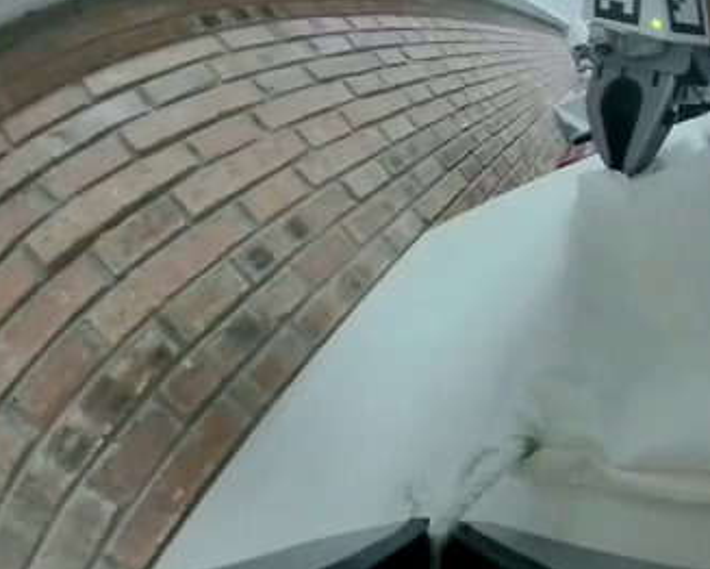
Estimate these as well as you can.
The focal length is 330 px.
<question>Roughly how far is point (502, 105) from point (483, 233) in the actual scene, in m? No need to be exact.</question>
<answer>1.00</answer>
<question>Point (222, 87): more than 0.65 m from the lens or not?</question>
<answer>No.</answer>
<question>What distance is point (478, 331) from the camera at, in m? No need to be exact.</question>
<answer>0.24</answer>
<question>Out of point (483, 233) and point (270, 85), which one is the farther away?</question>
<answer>point (270, 85)</answer>
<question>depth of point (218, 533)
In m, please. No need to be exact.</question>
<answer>0.25</answer>
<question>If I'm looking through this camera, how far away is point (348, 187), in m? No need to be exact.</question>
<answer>0.59</answer>
